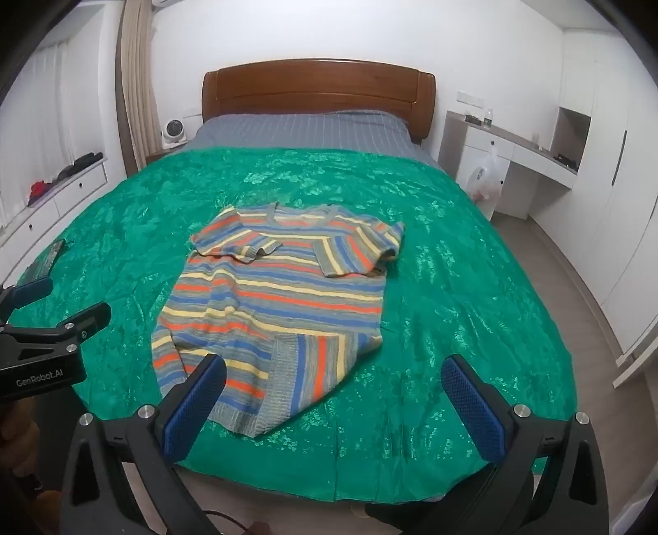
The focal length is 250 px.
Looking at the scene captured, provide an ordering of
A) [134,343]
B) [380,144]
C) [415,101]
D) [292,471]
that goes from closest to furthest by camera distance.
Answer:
[292,471] < [134,343] < [380,144] < [415,101]

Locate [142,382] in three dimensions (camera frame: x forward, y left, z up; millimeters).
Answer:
(263, 270, -142)

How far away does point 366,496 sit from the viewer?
8.43 inches

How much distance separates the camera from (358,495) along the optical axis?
21.5cm

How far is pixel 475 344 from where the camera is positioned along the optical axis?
0.336m

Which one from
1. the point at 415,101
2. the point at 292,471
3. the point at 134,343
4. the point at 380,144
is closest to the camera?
the point at 292,471

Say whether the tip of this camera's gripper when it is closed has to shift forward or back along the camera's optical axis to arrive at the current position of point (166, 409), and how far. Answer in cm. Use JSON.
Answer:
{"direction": "back", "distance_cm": 6.4}

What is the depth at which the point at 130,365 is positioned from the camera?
0.903 ft

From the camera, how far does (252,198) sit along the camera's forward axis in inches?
25.78

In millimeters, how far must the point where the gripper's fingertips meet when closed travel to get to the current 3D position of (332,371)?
166

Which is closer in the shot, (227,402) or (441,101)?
(227,402)

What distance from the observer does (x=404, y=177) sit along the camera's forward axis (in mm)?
849

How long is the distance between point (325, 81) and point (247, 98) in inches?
24.81

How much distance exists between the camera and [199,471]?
212 mm

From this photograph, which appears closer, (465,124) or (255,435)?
(255,435)

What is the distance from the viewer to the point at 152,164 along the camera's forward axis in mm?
1055

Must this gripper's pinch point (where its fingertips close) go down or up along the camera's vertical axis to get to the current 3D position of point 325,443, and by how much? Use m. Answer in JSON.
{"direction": "down", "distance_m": 0.147}

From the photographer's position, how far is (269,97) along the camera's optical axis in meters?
1.549

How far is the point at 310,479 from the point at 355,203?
24.42 inches

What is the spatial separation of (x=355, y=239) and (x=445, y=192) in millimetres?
483

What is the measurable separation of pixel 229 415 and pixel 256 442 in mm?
45

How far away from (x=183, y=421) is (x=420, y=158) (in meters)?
1.463

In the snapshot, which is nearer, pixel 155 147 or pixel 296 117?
pixel 296 117

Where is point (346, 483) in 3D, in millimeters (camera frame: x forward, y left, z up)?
(222, -17, -230)

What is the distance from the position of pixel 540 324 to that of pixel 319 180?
2.410 feet

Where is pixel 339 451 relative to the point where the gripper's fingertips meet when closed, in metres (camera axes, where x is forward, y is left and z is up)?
(0.113, -0.007, -0.156)

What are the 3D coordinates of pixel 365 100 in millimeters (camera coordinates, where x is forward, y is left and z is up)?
(1540, -251, 1379)
